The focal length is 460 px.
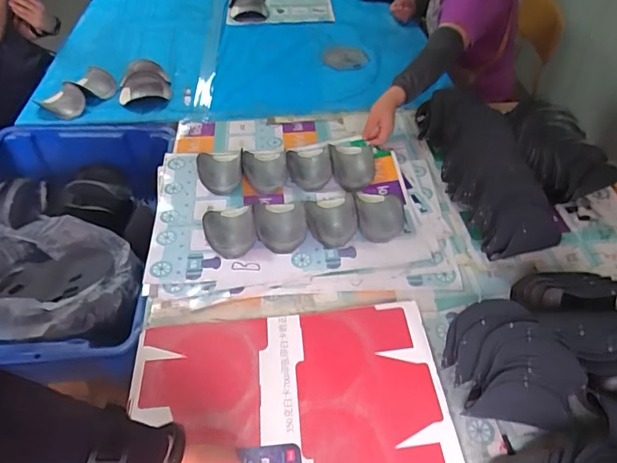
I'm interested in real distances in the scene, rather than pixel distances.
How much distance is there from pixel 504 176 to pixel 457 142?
0.242 m

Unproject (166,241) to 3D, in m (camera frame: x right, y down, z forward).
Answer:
(-0.285, 0.019, 0.940)

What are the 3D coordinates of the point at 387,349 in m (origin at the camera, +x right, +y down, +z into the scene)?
(0.130, 0.193, 0.749)

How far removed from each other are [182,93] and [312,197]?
617mm

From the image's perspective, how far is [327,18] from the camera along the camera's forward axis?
6.077 feet

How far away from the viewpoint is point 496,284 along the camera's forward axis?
87.2 cm

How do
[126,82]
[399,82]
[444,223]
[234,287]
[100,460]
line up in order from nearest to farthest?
[100,460] < [234,287] < [444,223] < [399,82] < [126,82]

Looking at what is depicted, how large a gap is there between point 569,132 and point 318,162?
0.601m

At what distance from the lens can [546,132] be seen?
1.060m

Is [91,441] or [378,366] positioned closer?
[91,441]

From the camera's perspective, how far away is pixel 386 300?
2.690 ft

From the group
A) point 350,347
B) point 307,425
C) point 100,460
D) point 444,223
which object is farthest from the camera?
point 444,223

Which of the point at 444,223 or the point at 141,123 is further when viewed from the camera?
the point at 141,123

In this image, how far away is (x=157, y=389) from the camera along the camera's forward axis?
2.396 feet

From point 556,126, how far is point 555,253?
34.6cm

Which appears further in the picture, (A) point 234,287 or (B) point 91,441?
(A) point 234,287

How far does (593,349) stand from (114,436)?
23.92 inches

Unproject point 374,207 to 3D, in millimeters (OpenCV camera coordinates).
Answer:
(144, -53, 993)

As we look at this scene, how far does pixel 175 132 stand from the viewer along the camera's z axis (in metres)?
1.251

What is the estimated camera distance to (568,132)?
1073 millimetres

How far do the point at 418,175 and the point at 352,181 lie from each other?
6.57 inches

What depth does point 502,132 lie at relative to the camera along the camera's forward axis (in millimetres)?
1035

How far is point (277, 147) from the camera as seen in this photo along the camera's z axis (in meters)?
1.185
